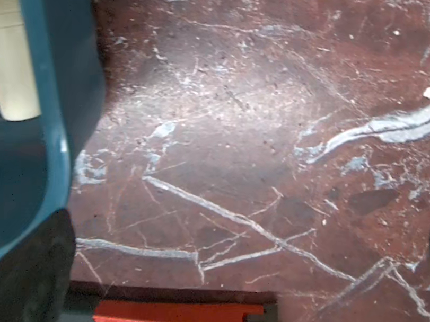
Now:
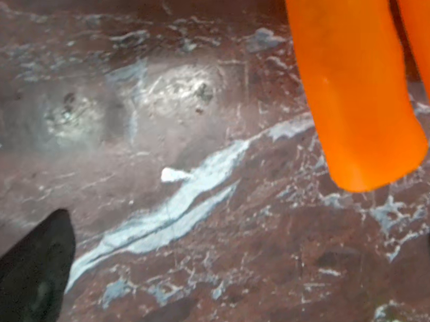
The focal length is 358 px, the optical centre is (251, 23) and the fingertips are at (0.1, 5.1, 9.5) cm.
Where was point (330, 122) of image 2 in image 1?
out of view
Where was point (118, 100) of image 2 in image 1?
[427, 34]
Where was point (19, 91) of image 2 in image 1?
[381, 10]
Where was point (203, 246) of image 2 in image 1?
[422, 153]
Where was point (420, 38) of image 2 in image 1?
out of view
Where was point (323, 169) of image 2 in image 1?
out of view
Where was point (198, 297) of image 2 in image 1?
[400, 192]
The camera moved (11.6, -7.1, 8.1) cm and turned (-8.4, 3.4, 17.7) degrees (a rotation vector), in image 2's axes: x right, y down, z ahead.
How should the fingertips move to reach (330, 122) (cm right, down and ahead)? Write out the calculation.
Same point in image 1: out of view, so can't triangulate
Depth ≈ 9.8 cm
Right of the camera ≈ 2.2 cm
Down from the camera ≈ 2.5 cm
From the fingertips = (right, down, depth) - fingertips = (2.2, 2.5, 9.8) - (0.1, 5.1, 9.5) = (2.1, -2.6, 0.3) cm
If I closed now, would that point be between the fingertips? no
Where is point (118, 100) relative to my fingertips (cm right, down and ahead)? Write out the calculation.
Same point in image 1: (427, 34)
Lens distortion: small
With the camera's turn undone = (427, 34) rotated by (8.4, -3.4, -17.7) degrees = (391, -68)
Shift in x = 391 - 118 = 273 px
Pixels from centre = 391 - 251 = 140 px
Depth = (focal length · move right - pixels from centre · move ahead) / shift = (358 · 11.6 - 140 · 8.1) / 273 = (4152.8 - 1134) / 273 = 3018.8 / 273 = 11.1 cm
Right of the camera ≈ -4.1 cm
Down from the camera ≈ 2.2 cm
From the fingertips = (right, down, depth) - fingertips = (-4.1, 2.2, 11.1) - (0.1, 5.1, 9.5) = (-4.2, -2.9, 1.6) cm
If I closed now, would that point be between the fingertips? no
